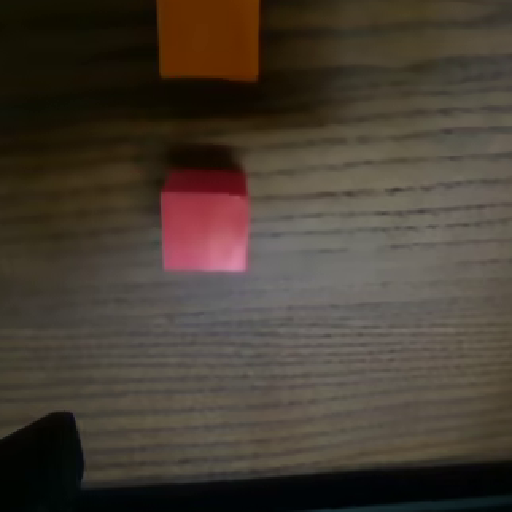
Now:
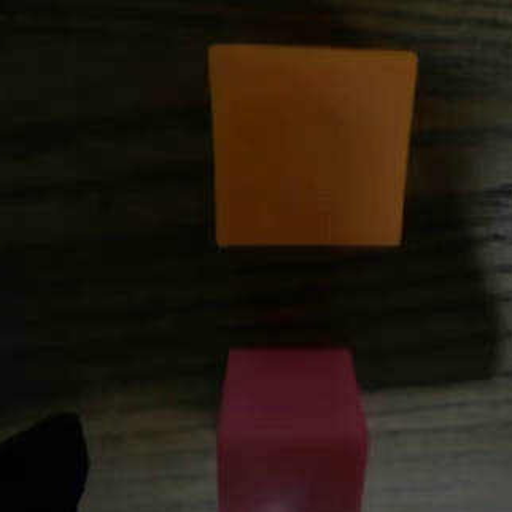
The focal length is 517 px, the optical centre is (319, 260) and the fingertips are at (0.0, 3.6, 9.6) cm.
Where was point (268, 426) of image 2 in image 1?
[191, 190]
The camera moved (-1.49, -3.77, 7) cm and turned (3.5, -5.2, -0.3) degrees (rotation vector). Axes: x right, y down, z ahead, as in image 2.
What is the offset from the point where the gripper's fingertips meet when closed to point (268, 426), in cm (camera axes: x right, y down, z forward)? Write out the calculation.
Same point in image 1: (191, 190)
Lens distortion: small
Without the rotation = (191, 190) rotated by (-3.5, 5.2, 0.3) degrees = (241, 222)
Disparity in y = 222 - 426 = -204 px
Pixels from centre = 222 - 260 = -38 px
Depth = (focal length × move down - pixels from centre × move ahead) / disparity = (517 × (-3.77) - (-38) × 7) / (-204) = (-1949.09 - (-266)) / (-204) = -1683.09 / (-204) = 8.3 cm
Right of the camera = (x - centre x) × depth / focal length = (268 - 319) × 8.3 / 517 = -0.8 cm
Down from the camera = (y - centre y) × depth / focal length = (426 - 260) × 8.3 / 517 = 2.7 cm
Offset = (right, down, depth) - fingertips = (-0.8, 2.7, 8.3) - (0.0, 3.6, 9.6) = (-0.8, -0.9, -1.3) cm
Between the fingers? maybe
